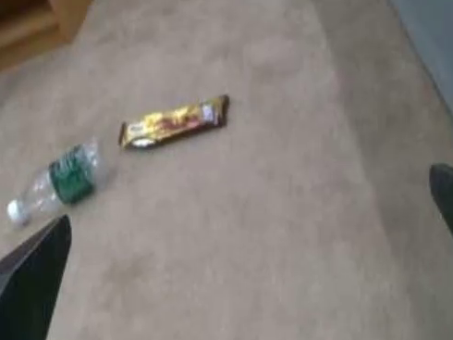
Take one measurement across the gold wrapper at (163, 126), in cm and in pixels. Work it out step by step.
True size ≈ 19.9 cm
Edges: (119, 139), (226, 108)
Size in the image = √((226 - 119)² + (139 - 108)²) = 111 px
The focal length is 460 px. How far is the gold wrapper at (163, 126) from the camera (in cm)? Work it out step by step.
Depth = focal length · true size / size in the image = 460 · 19.9 / 111 = 82.5 cm
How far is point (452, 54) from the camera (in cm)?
46.8
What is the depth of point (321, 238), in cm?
54.9
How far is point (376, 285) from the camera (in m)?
0.485
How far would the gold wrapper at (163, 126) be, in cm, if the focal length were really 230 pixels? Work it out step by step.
Depth = focal length · true size / size in the image = 230 · 19.9 / 111 = 41.2 cm
